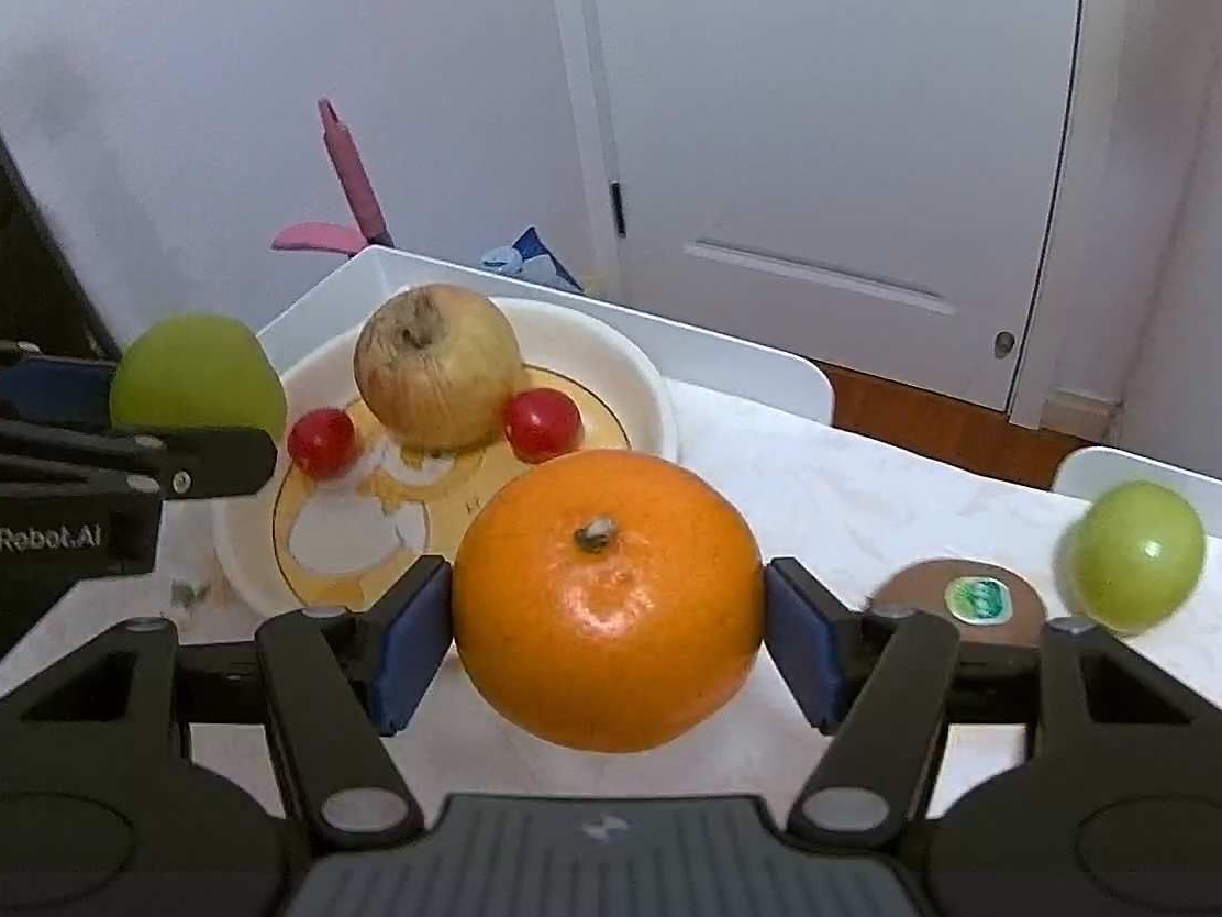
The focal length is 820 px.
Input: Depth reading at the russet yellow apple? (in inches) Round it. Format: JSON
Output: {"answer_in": 13}
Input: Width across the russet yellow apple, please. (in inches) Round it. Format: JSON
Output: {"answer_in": 3}
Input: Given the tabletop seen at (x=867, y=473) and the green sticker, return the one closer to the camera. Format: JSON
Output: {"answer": "green sticker"}
